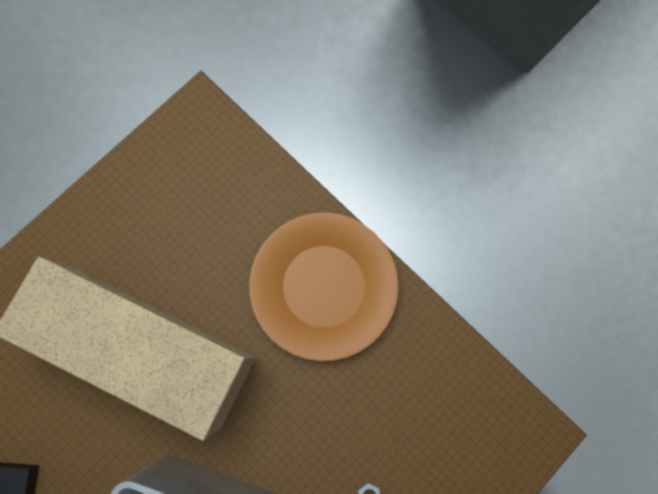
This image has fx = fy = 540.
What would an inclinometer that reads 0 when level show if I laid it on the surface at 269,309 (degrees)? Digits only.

13

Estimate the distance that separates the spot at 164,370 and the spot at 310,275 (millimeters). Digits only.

166

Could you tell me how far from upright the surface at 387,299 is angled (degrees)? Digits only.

77

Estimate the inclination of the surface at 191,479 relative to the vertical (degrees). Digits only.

0

